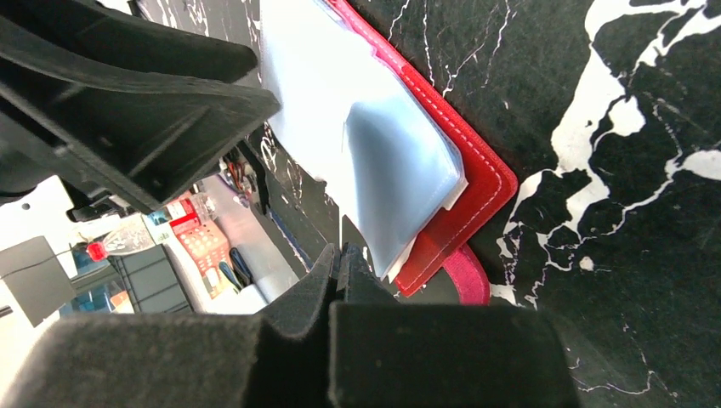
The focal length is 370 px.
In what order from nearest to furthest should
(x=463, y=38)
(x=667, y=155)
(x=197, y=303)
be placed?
(x=667, y=155)
(x=463, y=38)
(x=197, y=303)

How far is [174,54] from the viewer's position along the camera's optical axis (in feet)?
0.667

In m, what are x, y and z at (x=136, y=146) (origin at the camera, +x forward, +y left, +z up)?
(0.173, 0.106, 0.029)

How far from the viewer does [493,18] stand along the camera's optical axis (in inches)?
3.87

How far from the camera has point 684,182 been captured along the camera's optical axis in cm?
7.8

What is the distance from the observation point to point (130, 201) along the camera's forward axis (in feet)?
0.584

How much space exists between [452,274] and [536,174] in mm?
64

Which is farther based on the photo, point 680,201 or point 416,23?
point 416,23

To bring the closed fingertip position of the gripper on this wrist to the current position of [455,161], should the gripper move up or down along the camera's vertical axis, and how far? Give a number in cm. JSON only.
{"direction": "up", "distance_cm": 3.3}

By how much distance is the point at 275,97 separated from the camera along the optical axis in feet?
0.686

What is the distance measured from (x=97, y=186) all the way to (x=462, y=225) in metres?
0.168

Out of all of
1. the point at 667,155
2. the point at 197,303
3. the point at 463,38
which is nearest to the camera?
the point at 667,155

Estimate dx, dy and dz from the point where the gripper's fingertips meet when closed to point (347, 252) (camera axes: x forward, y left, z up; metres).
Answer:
(-0.019, -0.003, 0.002)

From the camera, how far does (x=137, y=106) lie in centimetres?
16.3

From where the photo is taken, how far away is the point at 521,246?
0.403ft

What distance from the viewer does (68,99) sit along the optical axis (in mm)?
147

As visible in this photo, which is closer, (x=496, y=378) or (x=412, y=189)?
(x=496, y=378)

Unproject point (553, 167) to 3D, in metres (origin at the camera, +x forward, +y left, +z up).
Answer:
(0.102, -0.054, 0.011)

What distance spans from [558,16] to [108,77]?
15.9cm

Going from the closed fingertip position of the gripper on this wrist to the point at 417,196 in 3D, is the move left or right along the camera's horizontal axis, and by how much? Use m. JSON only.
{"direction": "right", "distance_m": 0.030}

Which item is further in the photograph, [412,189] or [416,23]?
[412,189]

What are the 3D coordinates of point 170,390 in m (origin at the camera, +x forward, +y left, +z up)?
(0.029, 0.015, -0.014)

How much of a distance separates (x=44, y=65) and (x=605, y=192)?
0.186m

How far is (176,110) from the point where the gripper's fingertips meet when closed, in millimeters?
103

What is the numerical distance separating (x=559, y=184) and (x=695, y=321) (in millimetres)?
45

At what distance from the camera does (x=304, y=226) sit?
1.037ft

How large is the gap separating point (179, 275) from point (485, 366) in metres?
2.695
